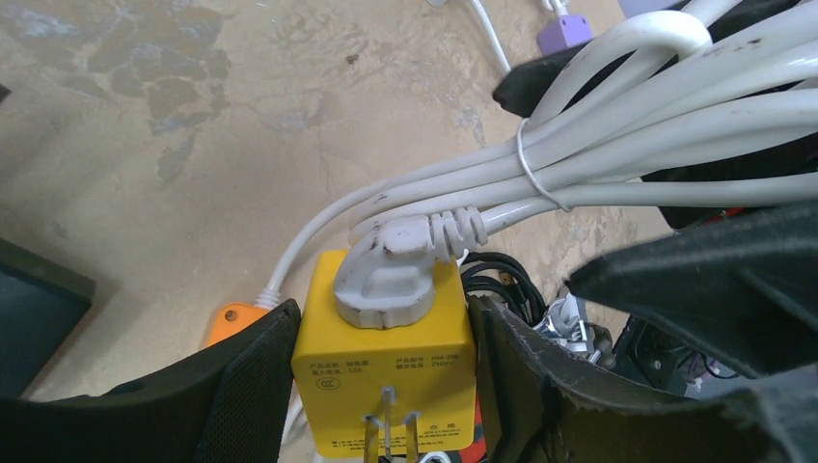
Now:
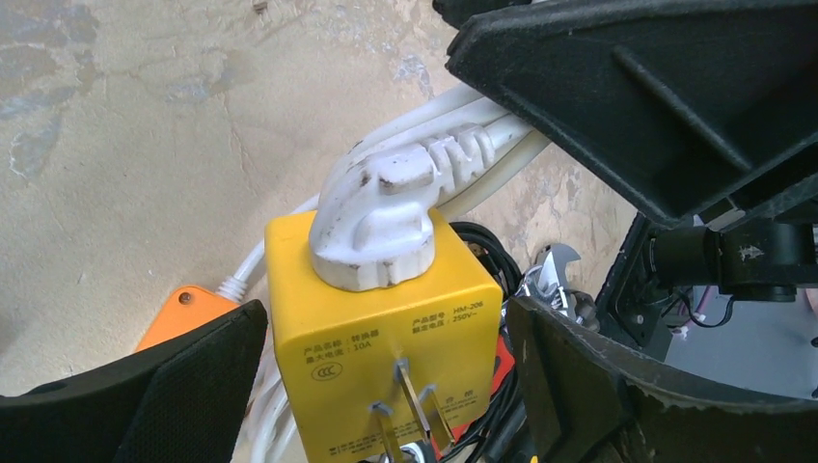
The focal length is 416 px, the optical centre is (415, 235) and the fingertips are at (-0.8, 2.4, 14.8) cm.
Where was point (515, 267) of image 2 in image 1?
[540, 299]
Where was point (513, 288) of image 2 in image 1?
[538, 317]
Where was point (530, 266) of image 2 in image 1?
[553, 300]
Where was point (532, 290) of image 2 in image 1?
[555, 321]
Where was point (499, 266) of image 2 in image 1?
[526, 296]
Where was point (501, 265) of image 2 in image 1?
[528, 296]
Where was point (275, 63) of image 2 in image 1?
[359, 104]
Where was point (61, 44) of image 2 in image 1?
[202, 79]
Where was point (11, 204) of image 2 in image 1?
[150, 203]
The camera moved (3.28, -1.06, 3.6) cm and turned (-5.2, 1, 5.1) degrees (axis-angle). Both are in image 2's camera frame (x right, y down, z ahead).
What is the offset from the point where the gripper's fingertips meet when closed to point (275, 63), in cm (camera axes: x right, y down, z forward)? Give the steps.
Match in image 1: (359, 104)
Lens distortion: small
Corrected for the turn = (359, 104) rotated by (5.2, -1, -5.1) degrees = (336, 67)
Disparity in x = 336 - 275 = 61 px
Pixels from centre = 336 - 415 = -79 px
Depth = (focal length * move right - pixels from centre * move ahead) / disparity = (416 * 3.28 - (-79) * 3.6) / 61 = (1364.48 - (-284.4)) / 61 = 1648.88 / 61 = 27.0 cm
Right of the camera = (x - centre x) * depth / focal length = (275 - 415) * 27.0 / 416 = -9.1 cm
Down from the camera = (y - centre y) * depth / focal length = (63 - 235) * 27.0 / 416 = -11.2 cm
Offset = (right, down, depth) - fingertips = (-9.1, -11.2, 27.0) - (-0.8, 2.4, 14.8) = (-8.3, -13.6, 12.2) cm
Would the fingertips close on that exact spot? no
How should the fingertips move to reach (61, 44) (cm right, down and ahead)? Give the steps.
Match in image 1: (202, 79)
Lens distortion: small
Corrected for the turn = (202, 79) rotated by (5.2, -1, -5.1) degrees = (169, 54)
Disparity in x = 169 - 61 = 108 px
Pixels from centre = 169 - 415 = -246 px
Depth = (focal length * move right - pixels from centre * move ahead) / disparity = (416 * 3.28 - (-246) * 3.6) / 108 = (1364.48 - (-885.6)) / 108 = 2250.08 / 108 = 20.8 cm
Right of the camera ~ -18.0 cm
Down from the camera ~ -9.6 cm
Offset = (right, down, depth) - fingertips = (-18.0, -9.6, 20.8) - (-0.8, 2.4, 14.8) = (-17.2, -12.0, 6.0) cm
Would the fingertips close on that exact spot? no
